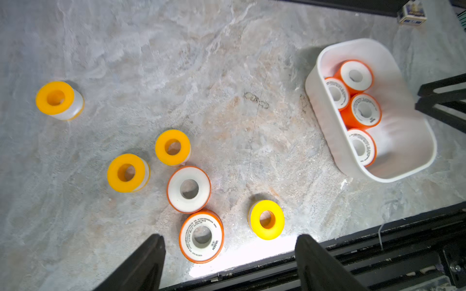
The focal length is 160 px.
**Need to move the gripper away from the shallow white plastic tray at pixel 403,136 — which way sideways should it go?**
left

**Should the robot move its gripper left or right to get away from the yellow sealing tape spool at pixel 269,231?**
left

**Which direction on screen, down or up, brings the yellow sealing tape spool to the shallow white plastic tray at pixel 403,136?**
up

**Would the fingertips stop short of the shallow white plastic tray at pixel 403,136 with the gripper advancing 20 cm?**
yes

